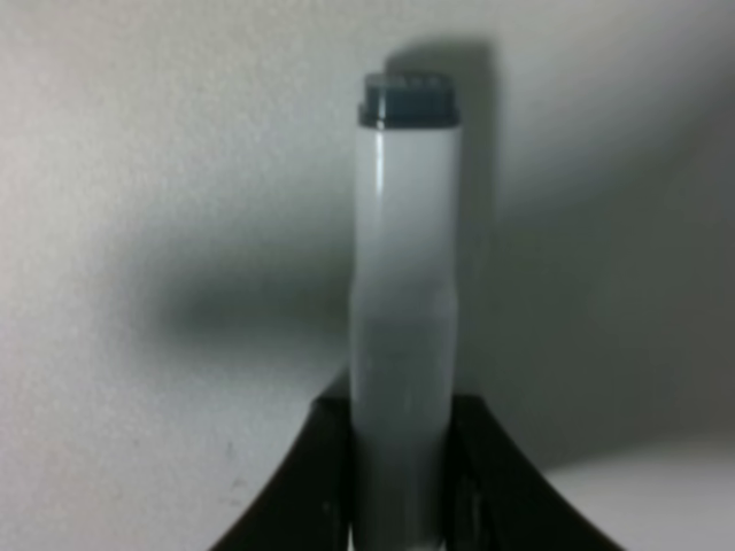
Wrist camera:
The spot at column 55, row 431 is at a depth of 12 centimeters.
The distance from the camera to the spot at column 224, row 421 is 12 centimeters.
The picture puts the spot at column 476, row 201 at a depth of 11 centimeters.
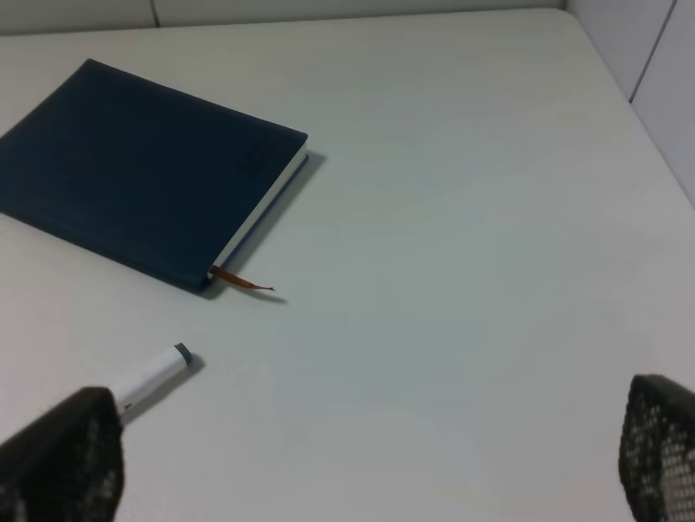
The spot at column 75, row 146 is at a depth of 51 centimeters.
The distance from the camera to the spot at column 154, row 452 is 38 centimeters.
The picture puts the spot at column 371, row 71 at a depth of 61 centimeters.
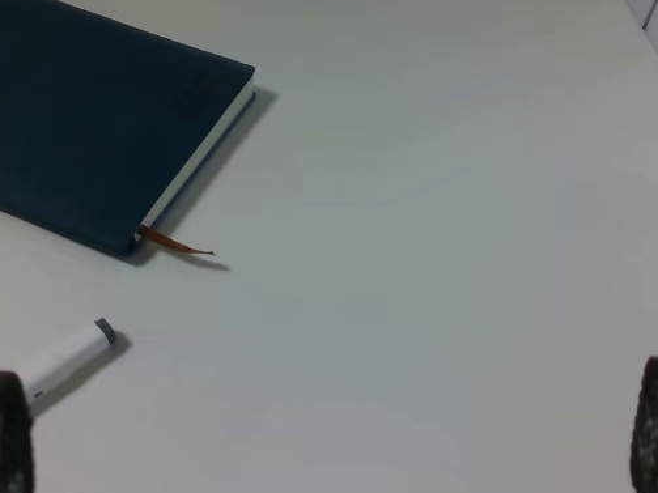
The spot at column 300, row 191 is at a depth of 48 centimeters.
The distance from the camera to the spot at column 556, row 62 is 57 centimeters.
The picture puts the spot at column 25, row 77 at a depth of 50 centimeters.
